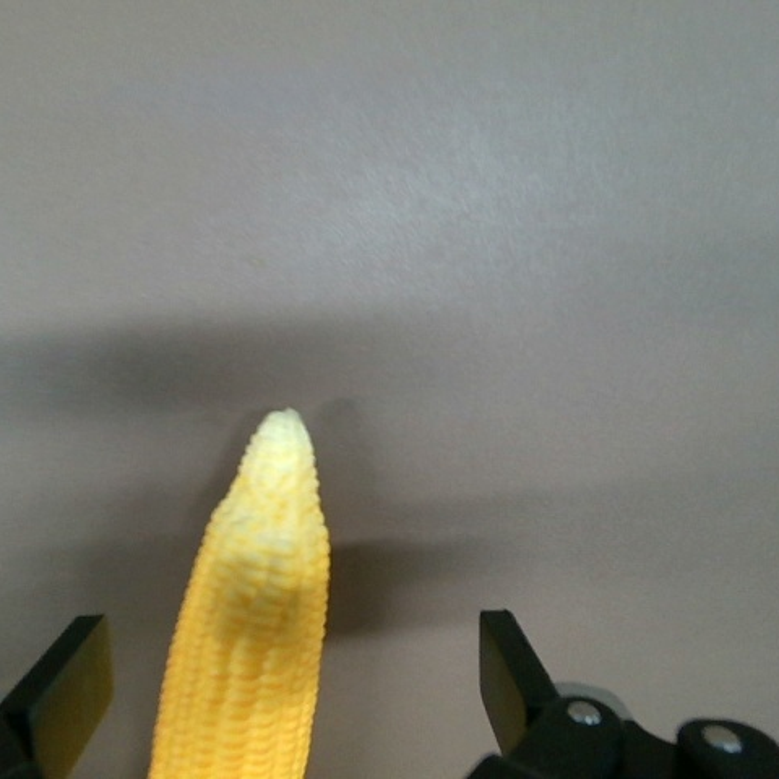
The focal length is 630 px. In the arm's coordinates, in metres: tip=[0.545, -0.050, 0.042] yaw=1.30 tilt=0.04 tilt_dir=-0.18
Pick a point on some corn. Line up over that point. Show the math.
Corn: at (242, 672)
Going straight down, the gripper lands at: (297, 620)
Gap right in the picture ≈ -0.014 m
Gap up in the picture ≈ -0.010 m
Picture right, in the arm's axes = (cos(yaw), sin(yaw)) = (cos(1.30), sin(1.30)) = (0.267, 0.964)
Picture up, in the arm's axes = (-sin(yaw), cos(yaw)) = (-0.964, 0.267)
Move = gap right × picture right + gap up × picture up = -0.014 × (0.267, 0.964) + (-0.010) × (-0.964, 0.267) = (0.006, -0.016) m
Target = tip + move = (0.545, -0.050) + (0.006, -0.016) = (0.551, -0.066) m
Distance to move = √(0.006² + (-0.016)²) = 0.017 m
Lined up to begin with (within 0.02 m)? 0.017 < 0.02, so yes
